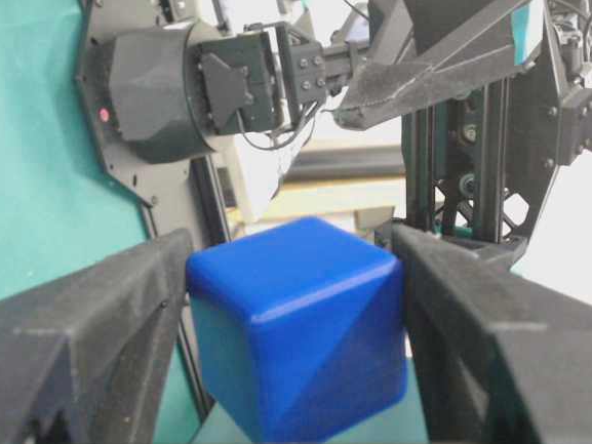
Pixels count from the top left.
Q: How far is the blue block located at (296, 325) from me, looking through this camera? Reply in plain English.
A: Looks like 13.0 centimeters.
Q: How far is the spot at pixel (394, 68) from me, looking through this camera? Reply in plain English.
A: Looks like 23.1 centimeters.
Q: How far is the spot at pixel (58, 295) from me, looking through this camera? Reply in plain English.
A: Looks like 10.5 centimeters.
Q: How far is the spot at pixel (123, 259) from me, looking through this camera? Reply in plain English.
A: Looks like 12.7 centimeters.
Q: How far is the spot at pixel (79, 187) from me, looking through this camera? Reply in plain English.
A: Looks like 54.2 centimeters.
